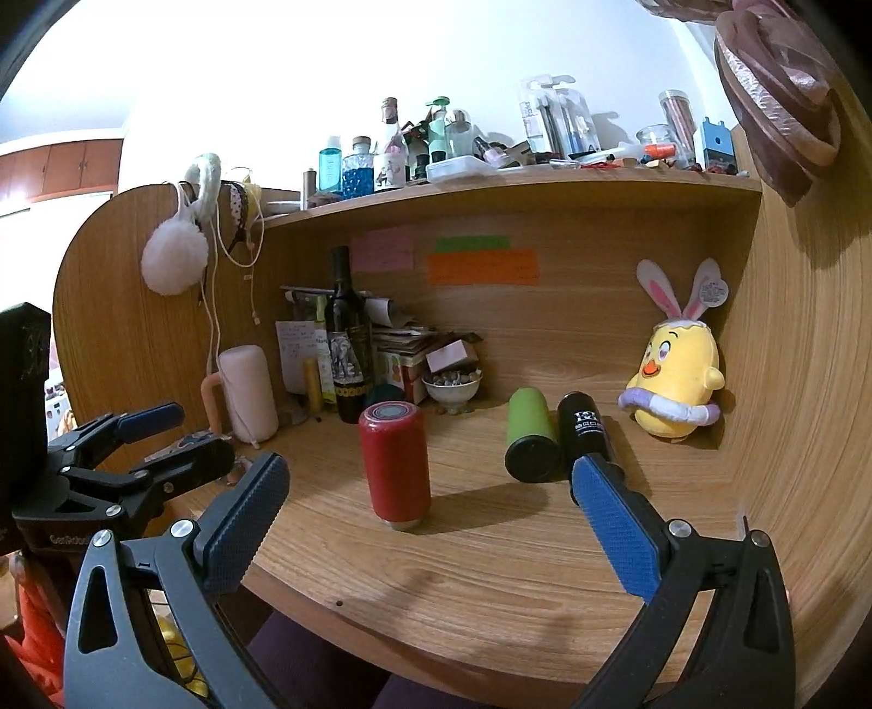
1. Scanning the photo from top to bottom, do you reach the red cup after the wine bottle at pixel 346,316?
yes
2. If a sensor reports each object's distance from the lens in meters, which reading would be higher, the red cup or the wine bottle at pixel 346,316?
the wine bottle
